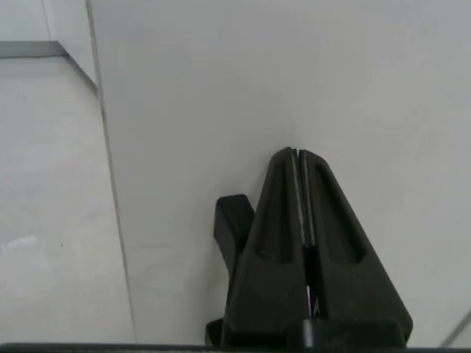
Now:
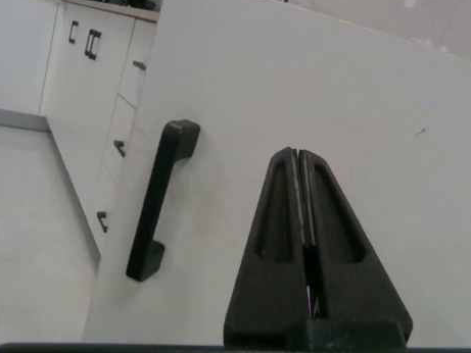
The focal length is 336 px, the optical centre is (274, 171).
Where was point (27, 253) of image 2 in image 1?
[91, 163]
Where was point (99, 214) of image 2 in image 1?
hidden
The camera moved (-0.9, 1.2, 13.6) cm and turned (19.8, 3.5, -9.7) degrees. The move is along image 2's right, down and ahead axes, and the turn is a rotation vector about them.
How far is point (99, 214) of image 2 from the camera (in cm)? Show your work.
Match in image 1: hidden, so can't triangulate
Depth: about 100.7 cm
